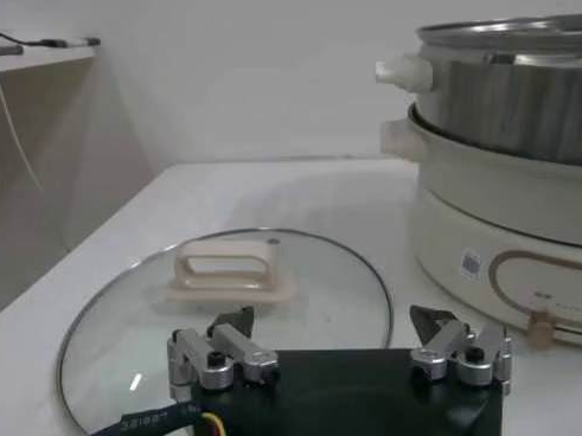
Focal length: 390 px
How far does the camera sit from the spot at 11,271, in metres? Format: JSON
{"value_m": 0.924}
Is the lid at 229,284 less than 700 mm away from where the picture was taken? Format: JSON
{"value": true}
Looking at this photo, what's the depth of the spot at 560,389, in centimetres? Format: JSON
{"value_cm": 25.7}
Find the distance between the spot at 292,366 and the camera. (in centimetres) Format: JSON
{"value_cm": 16.2}
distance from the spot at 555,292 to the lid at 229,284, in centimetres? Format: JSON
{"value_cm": 25.4}
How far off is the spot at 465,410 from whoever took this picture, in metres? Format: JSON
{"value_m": 0.132}
